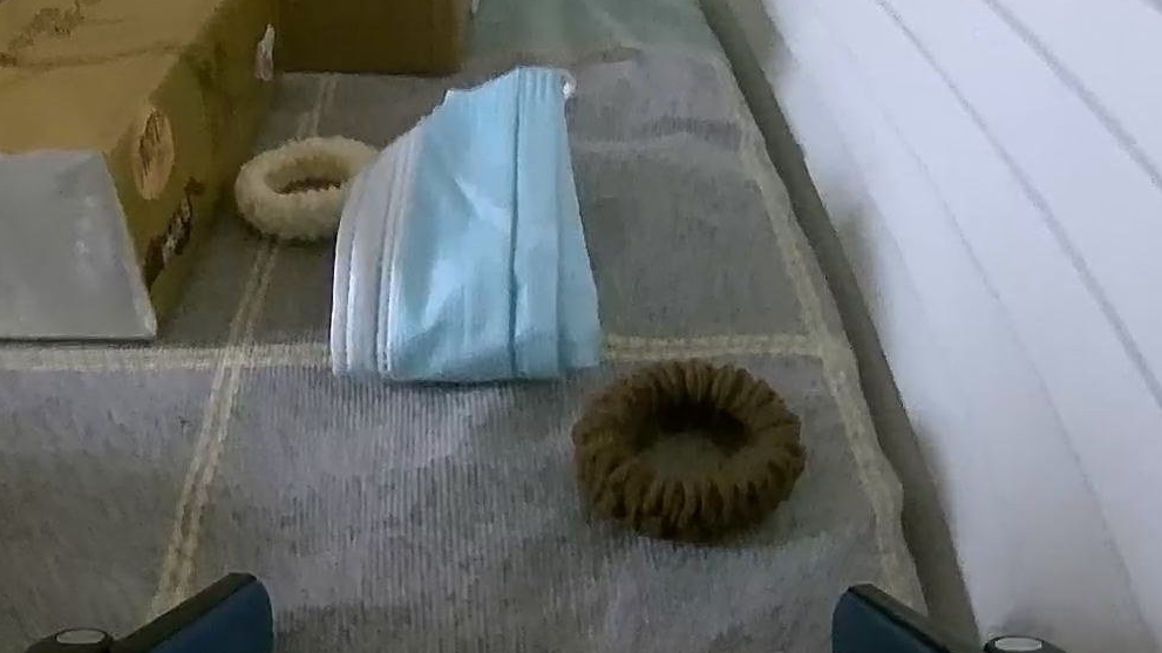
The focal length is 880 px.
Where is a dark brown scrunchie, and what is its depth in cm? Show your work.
Pixel: (738, 409)
Endpoints: (575, 451), (803, 451)
Size in the image = 803 - 575 = 228 px
Actual size: about 4.7 cm
Distance from the camera = focal length * actual size / size in the image = 880 * 4.7 / 228 = 18.1 cm
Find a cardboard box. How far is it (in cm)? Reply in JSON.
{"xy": [41, 186], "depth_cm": 17.3}
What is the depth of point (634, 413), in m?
0.181
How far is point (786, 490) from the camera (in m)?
0.173
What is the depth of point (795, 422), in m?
0.181
